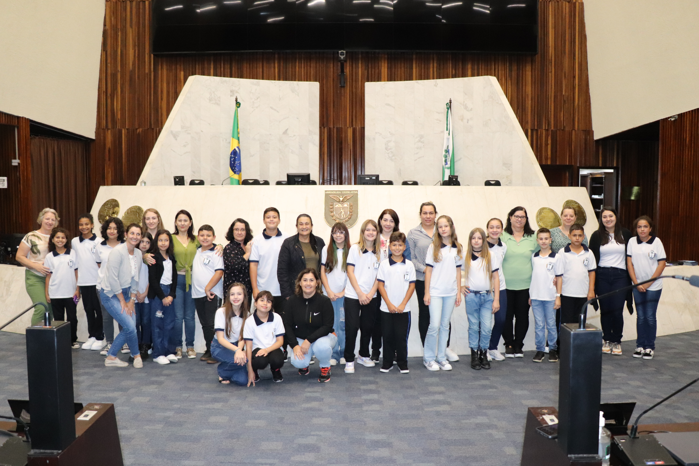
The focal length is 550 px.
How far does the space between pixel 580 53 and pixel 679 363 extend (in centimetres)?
862

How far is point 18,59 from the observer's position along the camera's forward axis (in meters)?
8.80

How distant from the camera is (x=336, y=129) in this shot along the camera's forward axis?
1183cm

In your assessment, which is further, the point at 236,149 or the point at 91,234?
the point at 236,149

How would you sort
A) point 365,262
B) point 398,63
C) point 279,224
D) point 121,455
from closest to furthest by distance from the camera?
1. point 121,455
2. point 365,262
3. point 279,224
4. point 398,63

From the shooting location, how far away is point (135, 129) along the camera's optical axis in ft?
38.7

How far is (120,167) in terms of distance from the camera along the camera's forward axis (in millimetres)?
11875

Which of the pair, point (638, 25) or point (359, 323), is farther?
point (638, 25)

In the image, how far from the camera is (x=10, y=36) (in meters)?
8.55

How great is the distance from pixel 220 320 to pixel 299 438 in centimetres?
142

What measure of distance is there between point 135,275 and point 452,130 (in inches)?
279

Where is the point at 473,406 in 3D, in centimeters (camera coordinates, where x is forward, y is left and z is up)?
(391, -88, -123)

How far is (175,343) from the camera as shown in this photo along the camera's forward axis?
523cm

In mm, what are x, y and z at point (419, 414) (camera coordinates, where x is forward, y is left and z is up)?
(3744, -476, -1238)

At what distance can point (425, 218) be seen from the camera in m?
5.01

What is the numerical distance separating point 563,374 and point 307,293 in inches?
106

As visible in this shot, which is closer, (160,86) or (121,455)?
(121,455)

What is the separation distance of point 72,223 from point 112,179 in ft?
4.09

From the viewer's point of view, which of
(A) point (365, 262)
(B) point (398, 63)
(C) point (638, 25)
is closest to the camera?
(A) point (365, 262)

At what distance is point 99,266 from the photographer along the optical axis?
555 centimetres

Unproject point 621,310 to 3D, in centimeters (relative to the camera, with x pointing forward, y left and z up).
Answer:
(535, -265, -76)

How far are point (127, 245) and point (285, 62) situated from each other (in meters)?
7.84

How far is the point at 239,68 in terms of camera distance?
1179 cm
